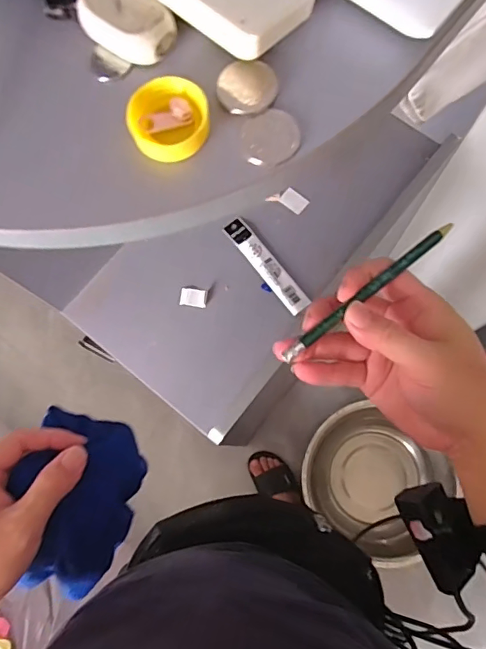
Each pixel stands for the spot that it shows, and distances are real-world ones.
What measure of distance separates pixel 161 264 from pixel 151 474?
787mm

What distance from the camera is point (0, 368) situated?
1436 millimetres

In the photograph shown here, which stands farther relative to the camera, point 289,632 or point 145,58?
point 289,632

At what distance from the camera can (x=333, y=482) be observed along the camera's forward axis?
4.232ft

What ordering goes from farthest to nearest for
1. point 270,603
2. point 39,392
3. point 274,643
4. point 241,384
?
point 39,392 > point 241,384 > point 270,603 > point 274,643

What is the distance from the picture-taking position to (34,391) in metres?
1.433

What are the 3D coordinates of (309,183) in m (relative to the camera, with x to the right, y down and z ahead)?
(0.093, -0.197, 0.696)

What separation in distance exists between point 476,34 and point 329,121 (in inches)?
8.79

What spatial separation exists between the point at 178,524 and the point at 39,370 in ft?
3.466

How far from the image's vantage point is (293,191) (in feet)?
2.293

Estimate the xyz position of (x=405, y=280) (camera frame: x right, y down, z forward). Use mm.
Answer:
(104, -28, 316)

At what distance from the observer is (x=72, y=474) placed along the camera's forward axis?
34.4cm

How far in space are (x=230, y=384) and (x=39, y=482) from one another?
328 millimetres

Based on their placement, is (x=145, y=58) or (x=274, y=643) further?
(x=274, y=643)

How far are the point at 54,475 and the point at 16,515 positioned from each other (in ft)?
0.106

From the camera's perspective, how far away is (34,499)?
0.326m

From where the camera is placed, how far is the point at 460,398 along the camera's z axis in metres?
0.298

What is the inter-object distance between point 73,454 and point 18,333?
3.985ft

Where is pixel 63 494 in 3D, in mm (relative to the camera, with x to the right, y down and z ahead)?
(-123, 116, 339)

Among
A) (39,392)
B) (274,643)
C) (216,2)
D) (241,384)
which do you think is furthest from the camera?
(39,392)

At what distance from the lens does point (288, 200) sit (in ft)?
2.281

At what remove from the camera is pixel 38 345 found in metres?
1.449

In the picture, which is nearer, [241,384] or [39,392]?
[241,384]
